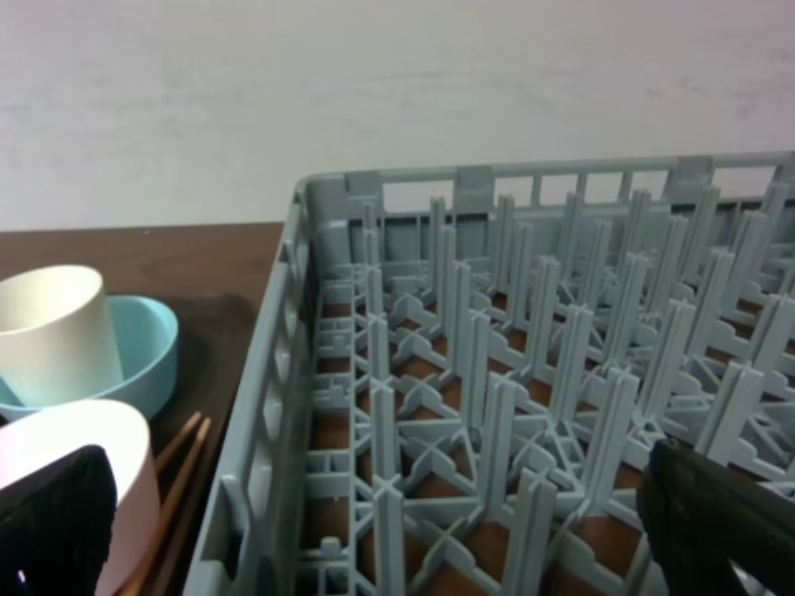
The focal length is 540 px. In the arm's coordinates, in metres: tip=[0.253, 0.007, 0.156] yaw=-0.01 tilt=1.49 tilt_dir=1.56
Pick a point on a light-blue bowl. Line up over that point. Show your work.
Light-blue bowl: at (143, 317)
Where the gripper would land: below the image
Gap right in the image ≈ -0.167 m
Gap up in the image ≈ 0.253 m
Image right, in the arm's axes = (cos(yaw), sin(yaw)) = (cos(-0.01), sin(-0.01)) = (1.000, -0.010)
Image up, in the arm's axes = (-sin(yaw), cos(yaw)) = (0.010, 1.000)
Move = gap right × image right + gap up × image up = -0.167 × (1.000, -0.010) + 0.253 × (0.010, 1.000) = (-0.164, 0.255) m
Target = tip + move = (0.253, 0.007) + (-0.164, 0.255) = (0.089, 0.262) m
Length of the move = √((-0.164)² + 0.255²) = 0.303 m
Lined up already (within 0.02 m)? 0.303 ≥ 0.02, so no
